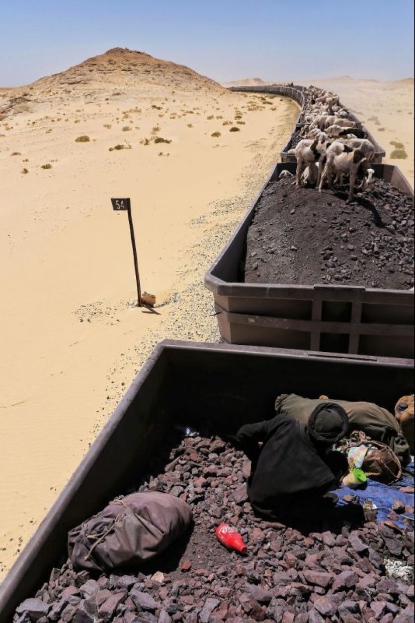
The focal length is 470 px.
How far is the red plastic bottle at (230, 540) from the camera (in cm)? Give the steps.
Endpoints: (217, 527), (246, 552)
Actual size ≈ 27.6 cm
Size in pixels = √((246 - 217)² + (552 - 527)²) = 38 px
Depth = focal length · actual size / size in pixels = 470 · 27.6 / 38 = 341.4 cm
